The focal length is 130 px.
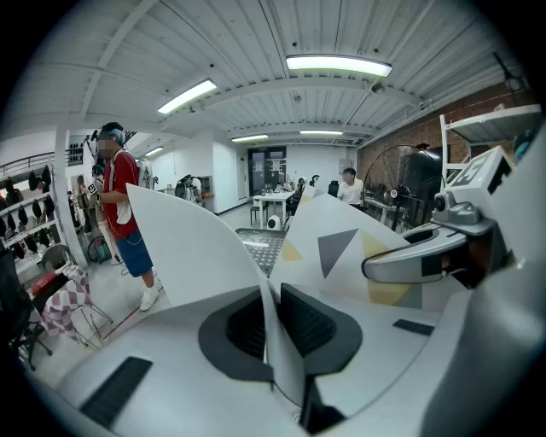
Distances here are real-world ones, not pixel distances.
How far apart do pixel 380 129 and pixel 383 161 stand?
1.086m

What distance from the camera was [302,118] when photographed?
295.9cm

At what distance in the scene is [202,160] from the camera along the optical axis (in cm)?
344.8

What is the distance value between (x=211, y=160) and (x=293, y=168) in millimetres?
2952

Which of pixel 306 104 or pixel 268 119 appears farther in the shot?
pixel 268 119

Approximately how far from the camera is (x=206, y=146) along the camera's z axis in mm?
3317

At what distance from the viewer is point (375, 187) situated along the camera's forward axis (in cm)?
294.6

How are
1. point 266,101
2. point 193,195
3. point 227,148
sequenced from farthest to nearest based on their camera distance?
point 227,148 → point 193,195 → point 266,101

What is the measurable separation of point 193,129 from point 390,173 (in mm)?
5459

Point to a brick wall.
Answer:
(402, 136)

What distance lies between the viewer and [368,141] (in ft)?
10.056

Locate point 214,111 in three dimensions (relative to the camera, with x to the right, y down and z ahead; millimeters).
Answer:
(-1381, -2558, 2398)

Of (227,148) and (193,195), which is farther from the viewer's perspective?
(227,148)

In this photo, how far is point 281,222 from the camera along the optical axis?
8.102ft

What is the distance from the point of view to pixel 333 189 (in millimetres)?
4506

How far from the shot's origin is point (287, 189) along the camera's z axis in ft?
12.226

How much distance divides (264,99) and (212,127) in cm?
190.2

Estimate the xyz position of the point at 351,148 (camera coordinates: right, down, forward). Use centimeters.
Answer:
(299.6, -268.6, 410.2)
